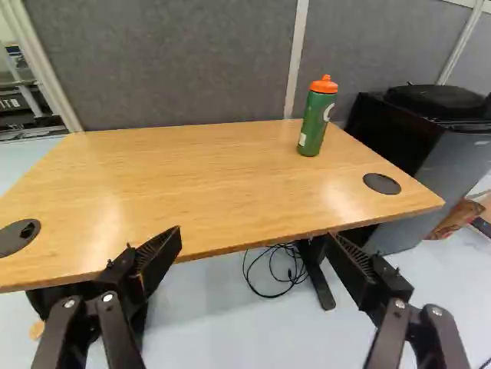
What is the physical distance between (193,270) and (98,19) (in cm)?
106.9

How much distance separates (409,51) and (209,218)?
1.146 metres

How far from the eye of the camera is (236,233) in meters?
0.356

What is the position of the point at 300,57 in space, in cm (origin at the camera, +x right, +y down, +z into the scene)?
(19.6, -54.2, 73.3)

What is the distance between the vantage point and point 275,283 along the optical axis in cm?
95.0

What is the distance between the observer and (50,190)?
42.8 centimetres

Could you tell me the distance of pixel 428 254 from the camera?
107.3 cm

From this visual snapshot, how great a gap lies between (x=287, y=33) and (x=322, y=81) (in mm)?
361

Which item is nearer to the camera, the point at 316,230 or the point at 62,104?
the point at 316,230

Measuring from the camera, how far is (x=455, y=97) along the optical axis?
654mm

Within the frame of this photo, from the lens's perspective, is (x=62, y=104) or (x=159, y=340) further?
(x=159, y=340)

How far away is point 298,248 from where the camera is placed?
1051 millimetres

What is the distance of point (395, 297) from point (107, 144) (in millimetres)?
792

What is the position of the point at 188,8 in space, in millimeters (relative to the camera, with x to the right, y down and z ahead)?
(-196, -571, 557)

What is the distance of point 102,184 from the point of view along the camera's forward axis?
0.453m

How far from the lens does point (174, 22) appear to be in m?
0.568

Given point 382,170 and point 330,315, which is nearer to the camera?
point 382,170
